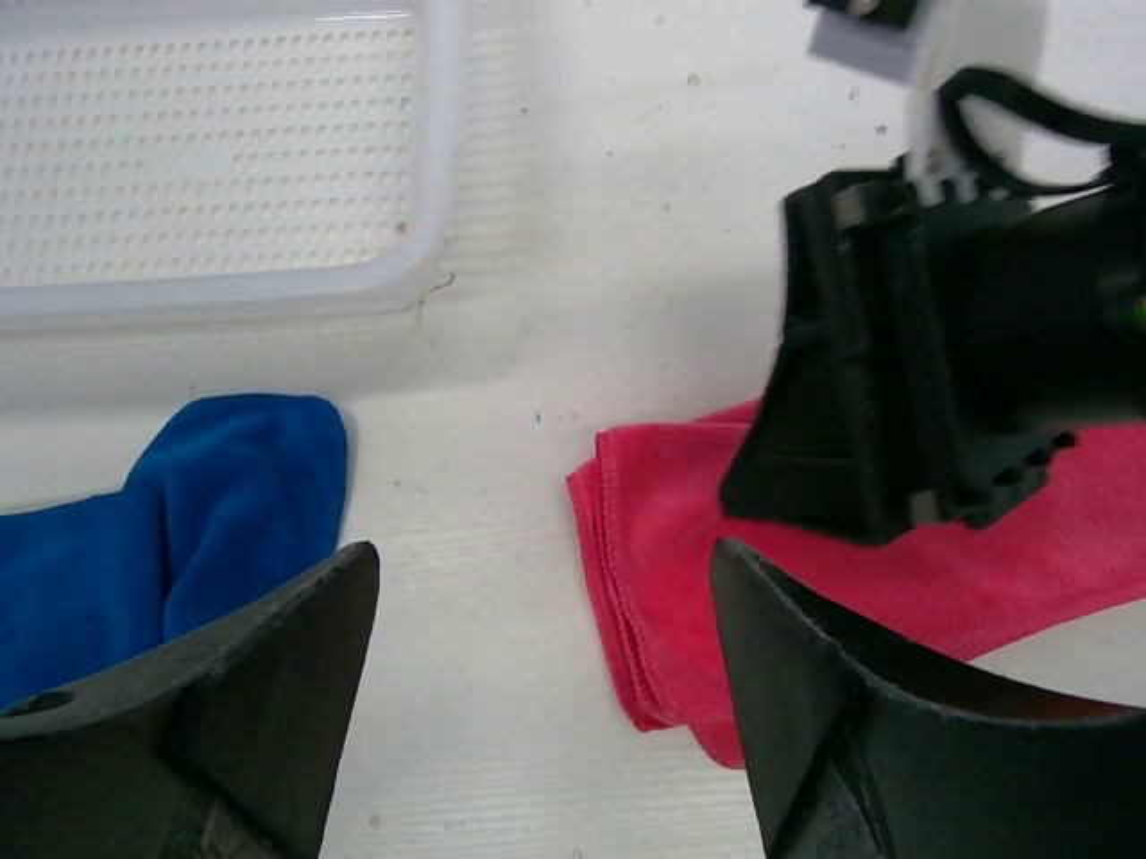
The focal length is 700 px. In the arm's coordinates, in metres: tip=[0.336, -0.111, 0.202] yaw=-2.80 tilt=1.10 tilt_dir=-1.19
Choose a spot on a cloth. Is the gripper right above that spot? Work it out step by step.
Cloth: at (964, 591)
Going straight down, the gripper lands at: (588, 587)
Error right in the picture ≈ 0.172 m
Error up in the picture ≈ -0.002 m
Picture right, in the arm's axes = (cos(yaw), sin(yaw)) = (cos(-2.80), sin(-2.80)) = (-0.942, -0.335)
Picture up, in the arm's axes = (-sin(yaw), cos(yaw)) = (0.335, -0.942)
Move = error right × picture right + error up × picture up = 0.172 × (-0.942, -0.335) + (-0.002) × (0.335, -0.942) = (-0.163, -0.056) m
New position = tip + move = (0.336, -0.111) + (-0.163, -0.056) = (0.173, -0.167) m
Distance to move = √((-0.163)² + (-0.056)²) = 0.172 m
Lined up (within 0.02 m)? 0.172 ≥ 0.02, so no
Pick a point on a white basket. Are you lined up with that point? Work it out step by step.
White basket: at (217, 160)
Going straight down, the gripper lands at: (588, 587)
Error right in the picture ≈ -0.212 m
Error up in the picture ≈ 0.236 m
Picture right, in the arm's axes = (cos(yaw), sin(yaw)) = (cos(-2.80), sin(-2.80)) = (-0.942, -0.335)
Picture up, in the arm's axes = (-sin(yaw), cos(yaw)) = (0.335, -0.942)
Move = error right × picture right + error up × picture up = -0.212 × (-0.942, -0.335) + 0.236 × (0.335, -0.942) = (0.279, -0.151) m
New position = tip + move = (0.336, -0.111) + (0.279, -0.151) = (0.615, -0.262) m
Distance to move = √(0.279² + (-0.151)²) = 0.317 m
Lined up (within 0.02 m)? 0.317 ≥ 0.02, so no
